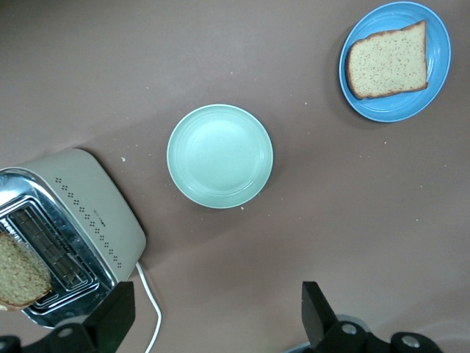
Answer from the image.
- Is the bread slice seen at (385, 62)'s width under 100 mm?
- no
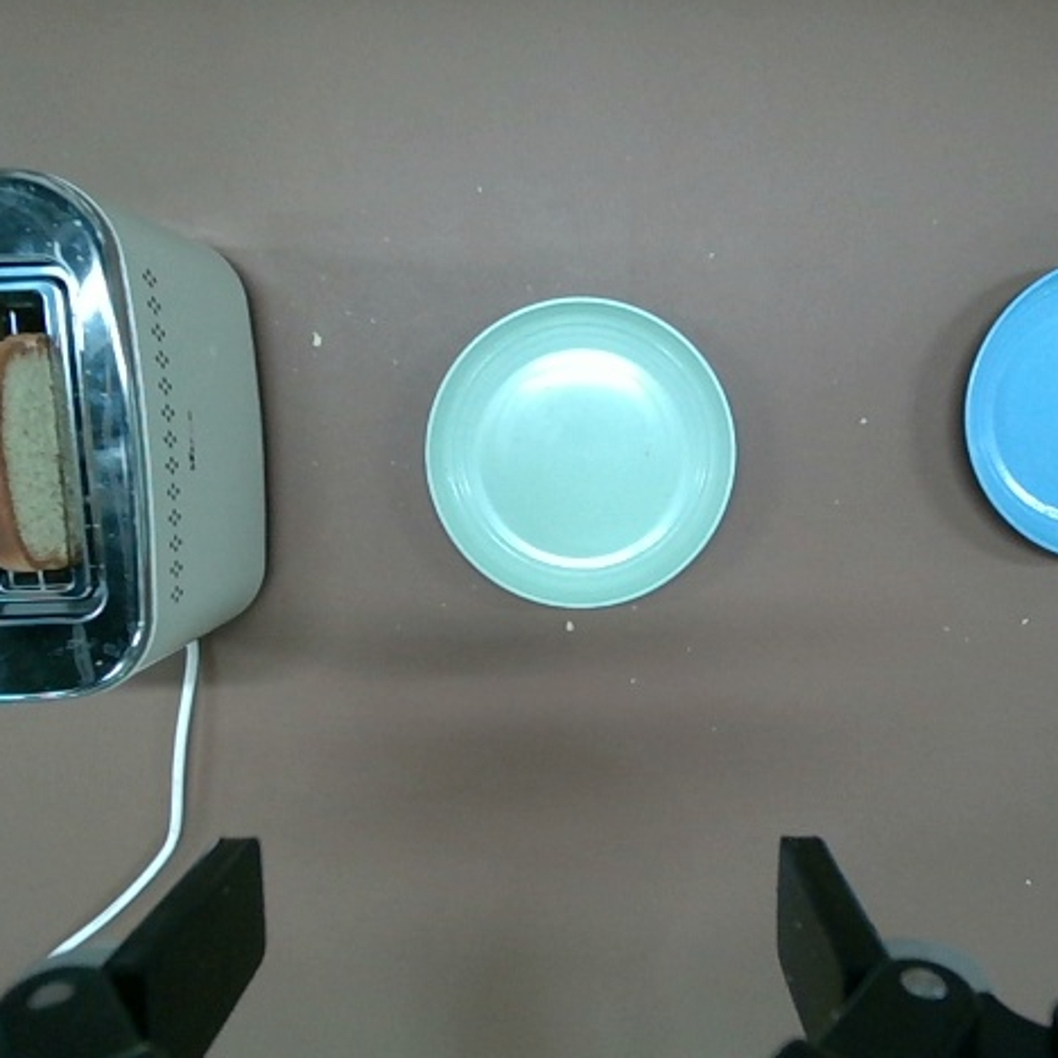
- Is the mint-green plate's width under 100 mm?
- no
